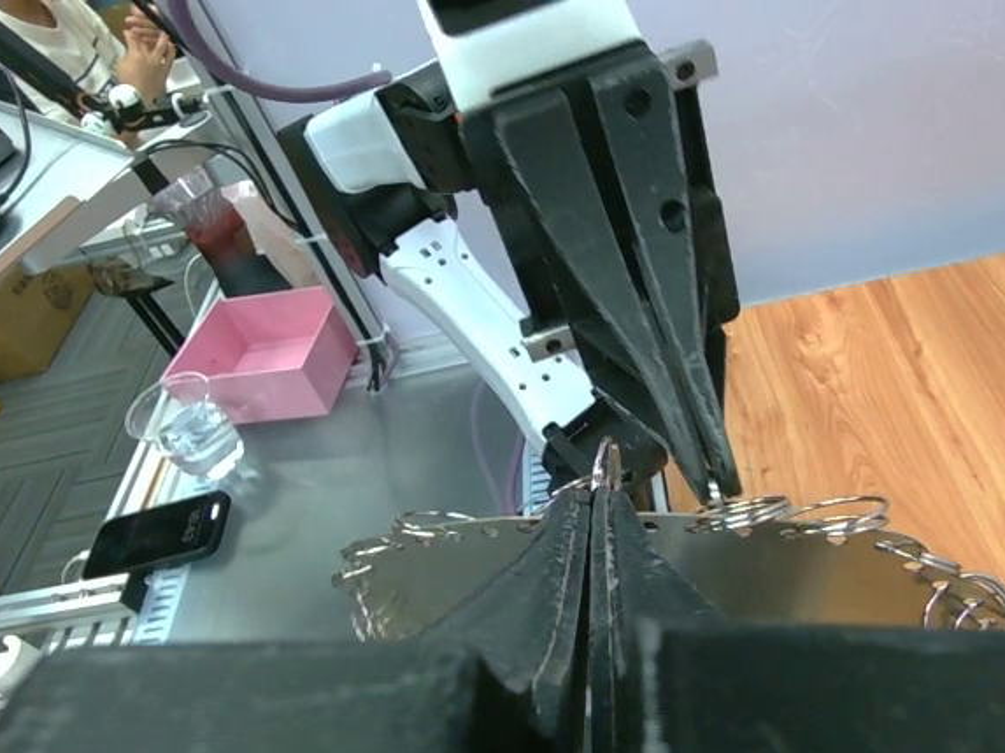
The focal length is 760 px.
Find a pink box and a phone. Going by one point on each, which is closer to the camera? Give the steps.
Pink box: at (270, 346), depth ≈ 93.3 cm
Phone: at (162, 536), depth ≈ 74.6 cm
Depths: 74.6 < 93.3
Closer to the camera: phone
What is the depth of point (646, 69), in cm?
20.5
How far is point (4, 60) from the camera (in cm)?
104.7
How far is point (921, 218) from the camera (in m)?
0.801
